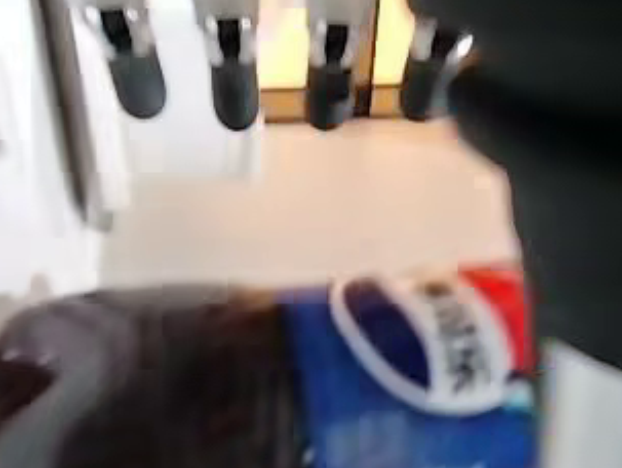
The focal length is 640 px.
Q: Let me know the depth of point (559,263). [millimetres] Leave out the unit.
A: 65
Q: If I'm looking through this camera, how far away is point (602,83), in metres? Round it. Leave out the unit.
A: 0.05
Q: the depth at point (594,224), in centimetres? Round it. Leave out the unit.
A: 6
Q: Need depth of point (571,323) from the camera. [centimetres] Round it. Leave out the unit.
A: 7
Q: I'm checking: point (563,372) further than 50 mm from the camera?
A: yes
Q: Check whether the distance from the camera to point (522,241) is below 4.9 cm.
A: no
